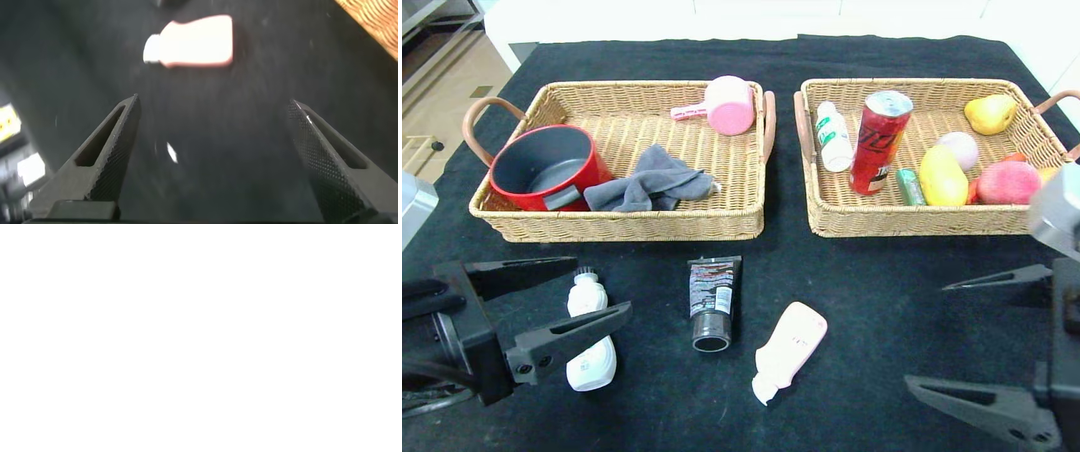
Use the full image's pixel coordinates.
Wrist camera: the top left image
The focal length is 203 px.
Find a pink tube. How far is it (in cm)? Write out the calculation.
Position in the image: (196, 49)
Edge pixels: (146, 41), (232, 41)
Span in the image = 232 − 146 = 86 px
Physical span ≈ 11.4 cm
Depth = focal length × physical span ÷ span in the image = 203 × 11.4 ÷ 86 = 26.9 cm
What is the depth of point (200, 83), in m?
0.270
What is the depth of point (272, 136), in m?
0.248
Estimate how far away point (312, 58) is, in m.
0.238
